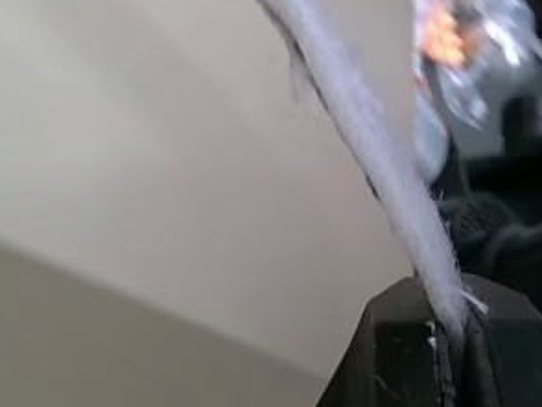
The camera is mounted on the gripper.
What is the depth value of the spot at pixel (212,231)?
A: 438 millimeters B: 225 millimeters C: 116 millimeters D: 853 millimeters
C
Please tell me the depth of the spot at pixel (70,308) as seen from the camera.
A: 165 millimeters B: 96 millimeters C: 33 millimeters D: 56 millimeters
B
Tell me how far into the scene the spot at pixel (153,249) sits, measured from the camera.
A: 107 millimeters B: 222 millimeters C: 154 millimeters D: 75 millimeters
A
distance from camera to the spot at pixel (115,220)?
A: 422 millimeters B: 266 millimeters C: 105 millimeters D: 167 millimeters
C
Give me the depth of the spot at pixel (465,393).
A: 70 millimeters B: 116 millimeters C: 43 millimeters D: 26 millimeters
A
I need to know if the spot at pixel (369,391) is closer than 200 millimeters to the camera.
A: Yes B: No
A
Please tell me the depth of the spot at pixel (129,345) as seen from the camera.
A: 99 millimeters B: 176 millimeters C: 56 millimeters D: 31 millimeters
A
